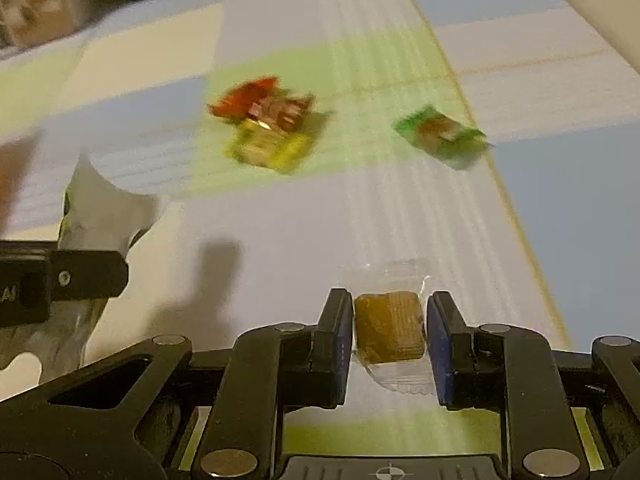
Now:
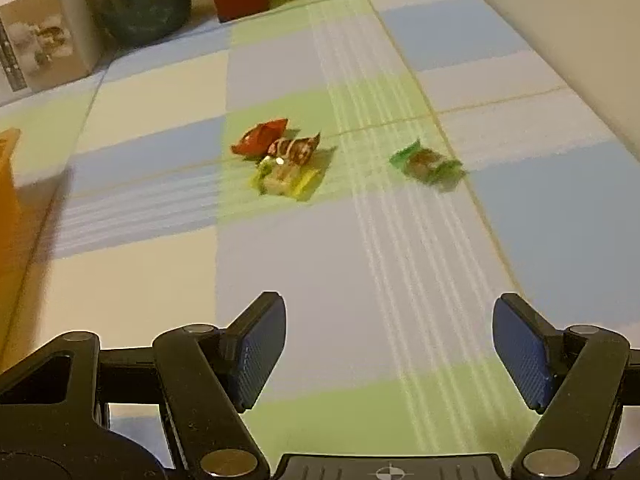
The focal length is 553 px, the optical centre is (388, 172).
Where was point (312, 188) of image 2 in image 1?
[299, 158]
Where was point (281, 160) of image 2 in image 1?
[265, 124]
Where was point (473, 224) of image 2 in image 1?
[494, 212]
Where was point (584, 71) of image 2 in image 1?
[633, 31]
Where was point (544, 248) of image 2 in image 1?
[584, 247]
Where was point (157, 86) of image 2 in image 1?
[145, 41]
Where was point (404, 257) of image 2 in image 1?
[405, 250]
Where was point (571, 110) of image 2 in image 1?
[617, 76]
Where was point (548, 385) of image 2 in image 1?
on the gripper
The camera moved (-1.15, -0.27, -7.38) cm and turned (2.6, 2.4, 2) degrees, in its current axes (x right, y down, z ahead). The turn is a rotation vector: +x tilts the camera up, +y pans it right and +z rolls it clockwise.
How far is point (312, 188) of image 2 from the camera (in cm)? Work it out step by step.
In image 1: (299, 158)
Lens distortion: small
Without the rotation = (299, 158) rotated by (-2.6, -2.4, -2) degrees = (275, 187)
Parallax in x = 275 - 312 = -37 px
Pixels from centre = 275 - 388 = -113 px
Depth = (focal length × move right - pixels from centre × move ahead) / parallax = (553 × (-1.15) - (-113) × (-7.38)) / (-37) = (-635.95 - 833.94) / (-37) = -1469.89 / (-37) = 39.7 cm
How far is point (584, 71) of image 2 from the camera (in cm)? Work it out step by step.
In image 1: (633, 31)
Lens distortion: too large to triangulate
Depth ≈ 42.4 cm
